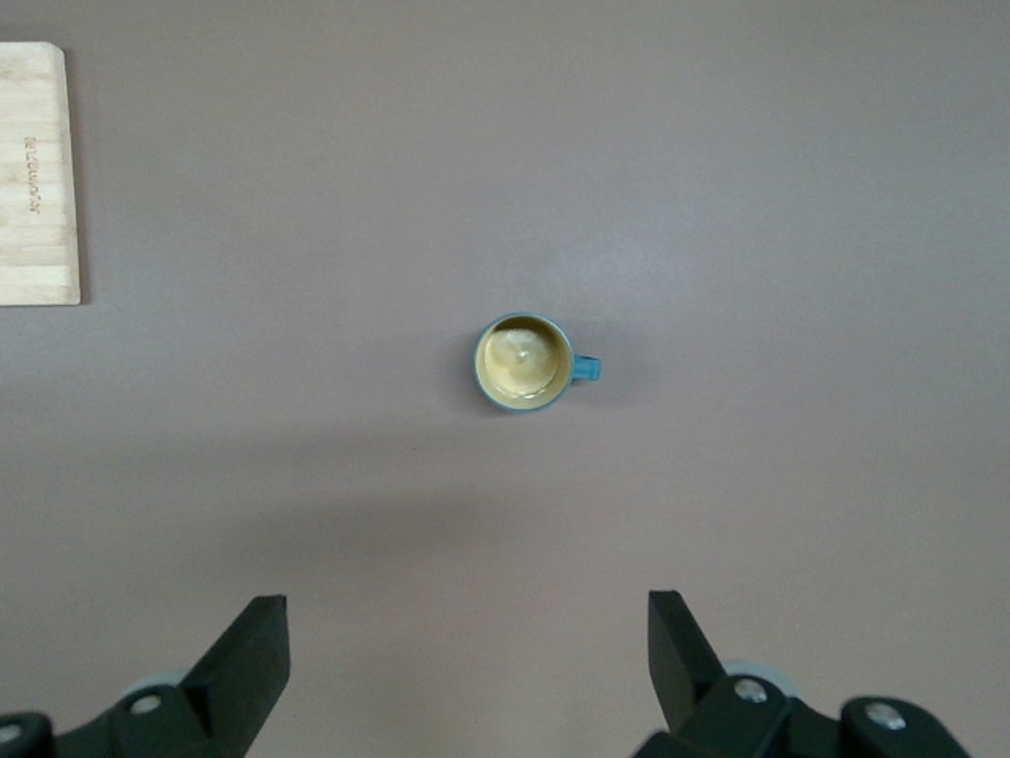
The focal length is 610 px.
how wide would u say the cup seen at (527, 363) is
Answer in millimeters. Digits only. 90
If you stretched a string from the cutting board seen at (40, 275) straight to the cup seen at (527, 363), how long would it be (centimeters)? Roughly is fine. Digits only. 47
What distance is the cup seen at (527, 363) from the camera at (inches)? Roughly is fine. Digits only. 23
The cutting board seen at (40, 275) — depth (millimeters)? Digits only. 572
